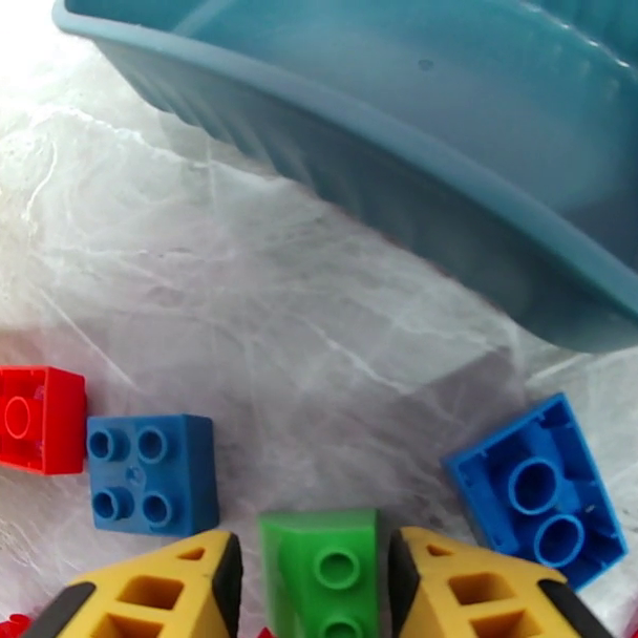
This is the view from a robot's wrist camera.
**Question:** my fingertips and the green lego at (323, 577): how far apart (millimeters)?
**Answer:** The gap is 14 mm.

